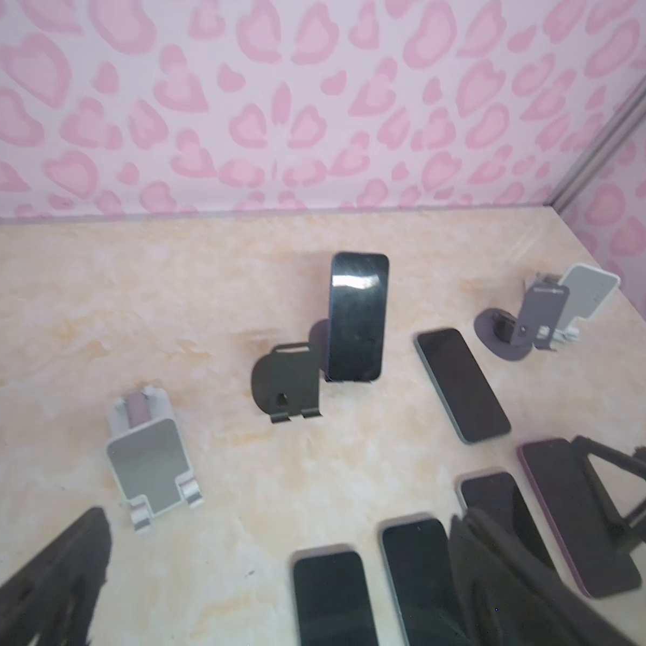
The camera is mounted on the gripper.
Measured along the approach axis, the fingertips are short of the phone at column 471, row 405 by 11.9 inches.
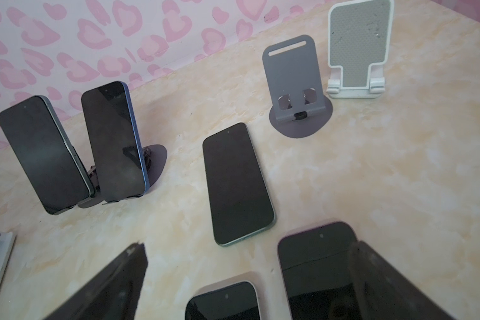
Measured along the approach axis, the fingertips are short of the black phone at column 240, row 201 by 4.8 inches.
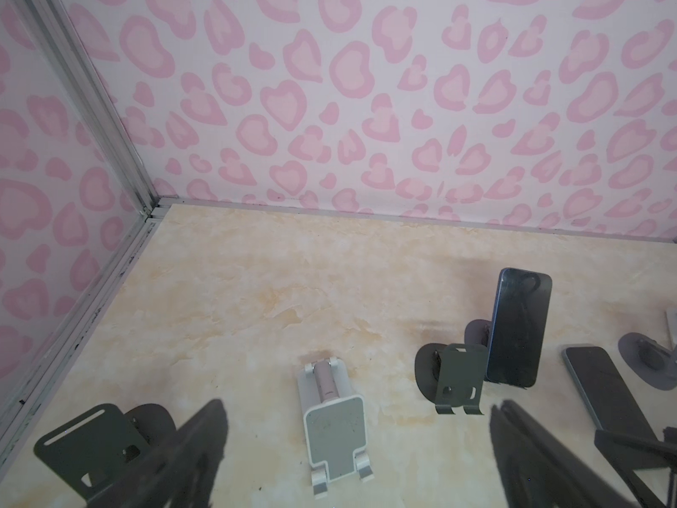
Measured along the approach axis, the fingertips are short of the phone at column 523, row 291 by 10.1 inches.
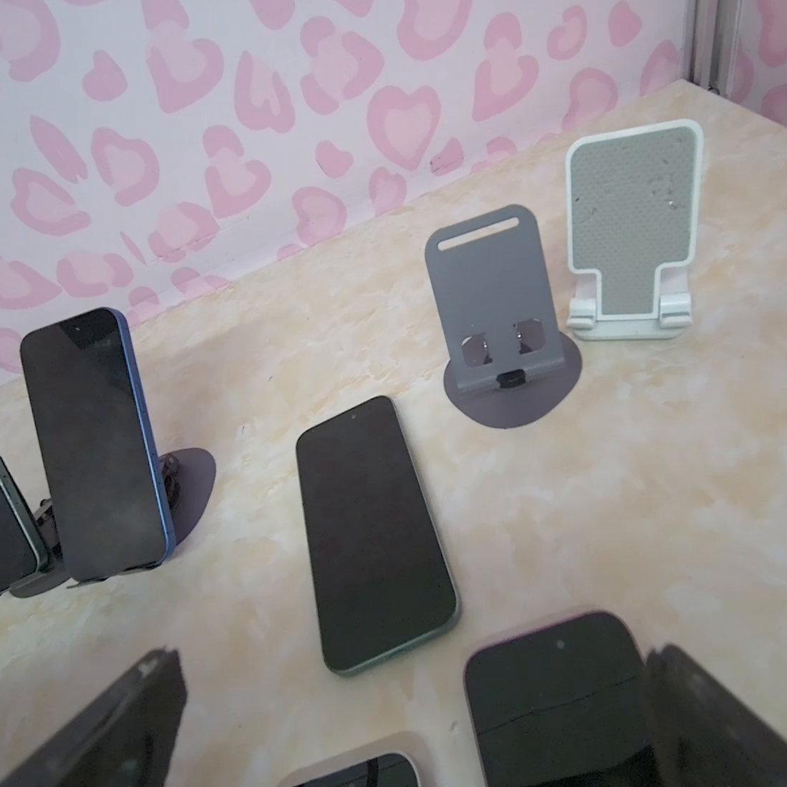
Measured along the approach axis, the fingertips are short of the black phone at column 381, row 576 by 4.7 inches.
